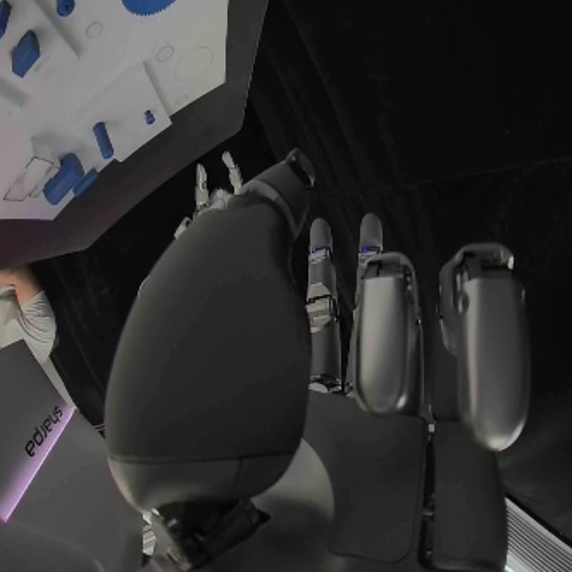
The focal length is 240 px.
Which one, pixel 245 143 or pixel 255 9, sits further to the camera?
pixel 245 143

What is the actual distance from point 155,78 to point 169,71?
2.0cm

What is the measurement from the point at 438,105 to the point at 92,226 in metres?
0.784

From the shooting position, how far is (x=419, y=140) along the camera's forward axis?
1.163 feet

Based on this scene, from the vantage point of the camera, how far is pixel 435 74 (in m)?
0.254

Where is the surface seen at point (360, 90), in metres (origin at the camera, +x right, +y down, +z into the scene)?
(0.152, -0.323, 0.399)

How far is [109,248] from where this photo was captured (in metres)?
0.940

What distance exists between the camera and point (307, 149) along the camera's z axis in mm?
710

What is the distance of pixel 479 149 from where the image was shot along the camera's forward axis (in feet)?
0.864

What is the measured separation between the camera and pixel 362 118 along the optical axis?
0.442 m

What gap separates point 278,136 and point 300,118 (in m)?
0.209

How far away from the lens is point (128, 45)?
0.519 ft

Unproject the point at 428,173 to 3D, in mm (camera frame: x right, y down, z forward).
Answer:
(275, -172, 379)

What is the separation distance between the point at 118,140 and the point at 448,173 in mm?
551

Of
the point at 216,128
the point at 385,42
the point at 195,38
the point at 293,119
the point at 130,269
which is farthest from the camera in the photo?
the point at 130,269

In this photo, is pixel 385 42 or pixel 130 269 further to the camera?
pixel 130 269

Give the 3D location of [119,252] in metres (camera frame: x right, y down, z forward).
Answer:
(-0.793, -0.110, 0.957)

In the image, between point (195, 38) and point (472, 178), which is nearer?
point (195, 38)

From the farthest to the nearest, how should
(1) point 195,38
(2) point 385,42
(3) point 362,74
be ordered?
(3) point 362,74 > (2) point 385,42 > (1) point 195,38

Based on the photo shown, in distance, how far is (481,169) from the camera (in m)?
0.280

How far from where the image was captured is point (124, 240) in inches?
37.46

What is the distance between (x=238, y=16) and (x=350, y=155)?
0.405 meters

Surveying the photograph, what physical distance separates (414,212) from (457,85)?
0.844 ft
